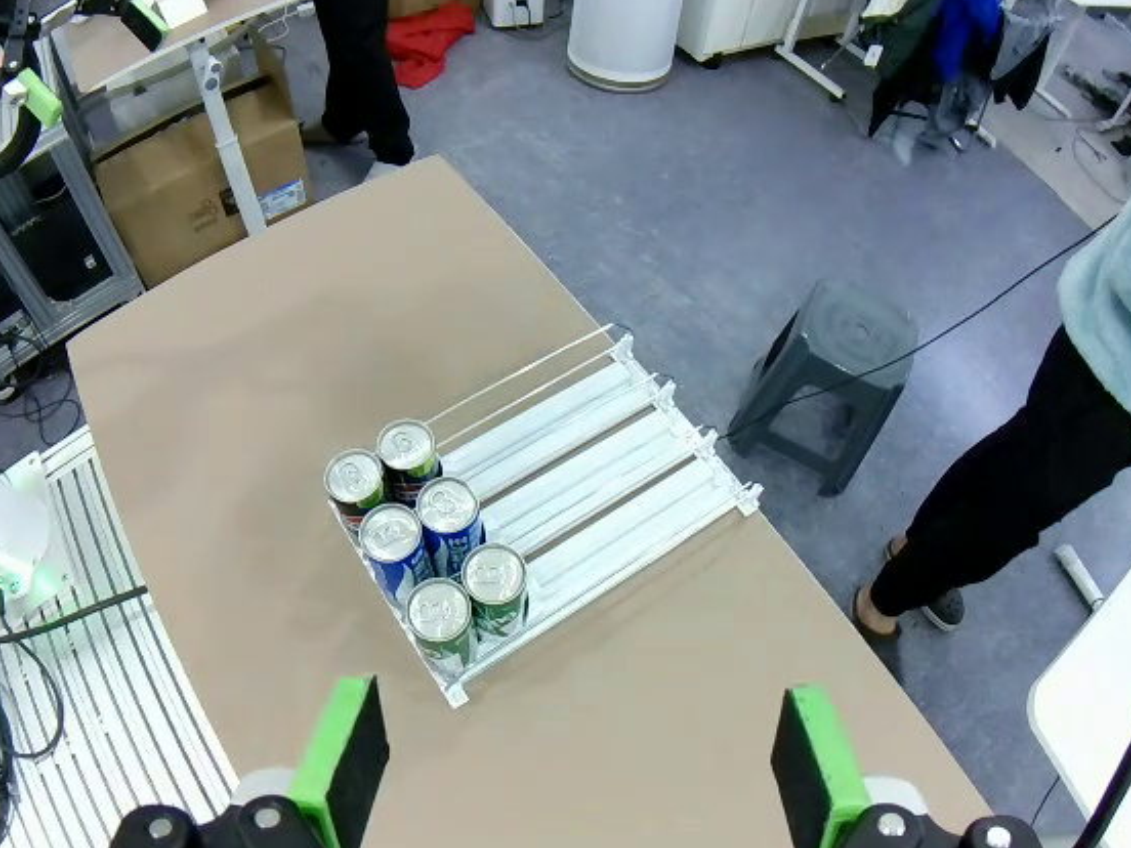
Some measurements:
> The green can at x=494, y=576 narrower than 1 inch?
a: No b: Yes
a
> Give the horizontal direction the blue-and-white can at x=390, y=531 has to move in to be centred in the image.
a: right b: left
a
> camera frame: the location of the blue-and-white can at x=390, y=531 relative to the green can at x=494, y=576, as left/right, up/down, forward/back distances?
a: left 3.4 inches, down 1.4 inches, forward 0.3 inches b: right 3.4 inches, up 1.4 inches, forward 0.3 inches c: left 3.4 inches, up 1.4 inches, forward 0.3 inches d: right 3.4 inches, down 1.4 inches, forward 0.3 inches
c
